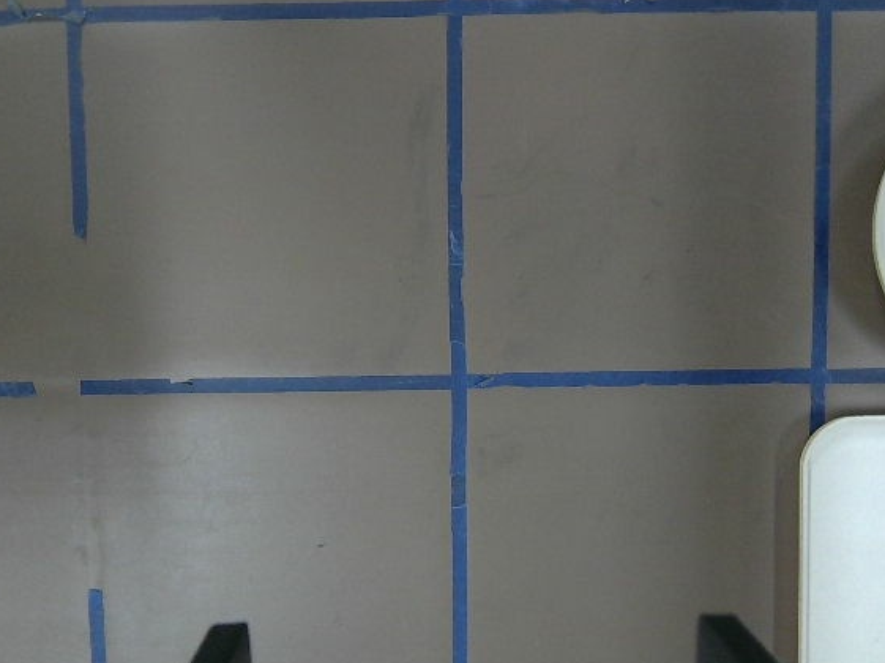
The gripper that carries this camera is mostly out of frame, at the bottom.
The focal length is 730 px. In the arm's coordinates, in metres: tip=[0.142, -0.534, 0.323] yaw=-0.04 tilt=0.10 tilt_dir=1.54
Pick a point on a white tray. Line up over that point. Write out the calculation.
White tray: at (860, 575)
Spot straight below the gripper: (435, 451)
Gap right in the image ≈ 0.283 m
Gap up in the image ≈ -0.089 m
Image right, in the arm's axes = (cos(yaw), sin(yaw)) = (cos(-0.04), sin(-0.04)) = (0.999, -0.040)
Image up, in the arm's axes = (-sin(yaw), cos(yaw)) = (0.040, 0.999)
Move = gap right × image right + gap up × image up = 0.283 × (0.999, -0.040) + (-0.089) × (0.040, 0.999) = (0.279, -0.100) m
New position = tip + move = (0.142, -0.534) + (0.279, -0.100) = (0.421, -0.634) m
Length of the move = √(0.279² + (-0.100)²) = 0.296 m
Lined up to begin with (within 0.02 m)? 0.296 ≥ 0.02, so no
